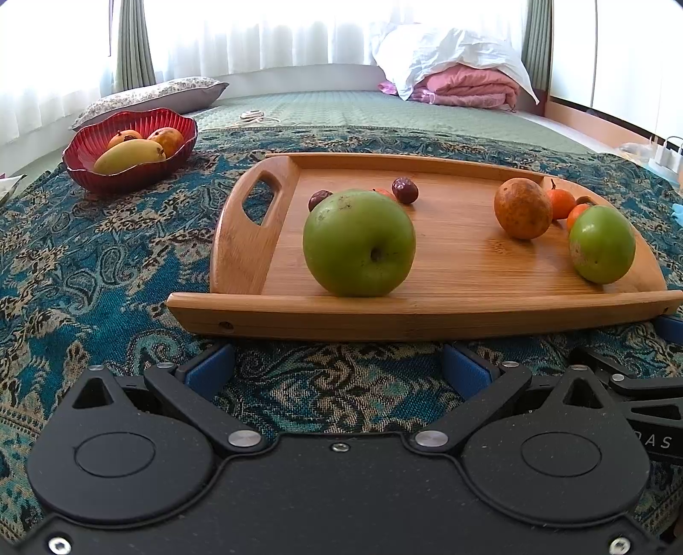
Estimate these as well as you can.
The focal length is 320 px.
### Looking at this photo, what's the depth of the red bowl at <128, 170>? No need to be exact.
31 cm

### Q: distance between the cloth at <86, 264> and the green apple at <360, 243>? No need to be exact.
24 cm

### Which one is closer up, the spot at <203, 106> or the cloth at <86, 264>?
the cloth at <86, 264>

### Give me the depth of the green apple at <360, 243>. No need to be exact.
14 cm

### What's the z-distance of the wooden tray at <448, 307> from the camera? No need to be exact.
14 cm

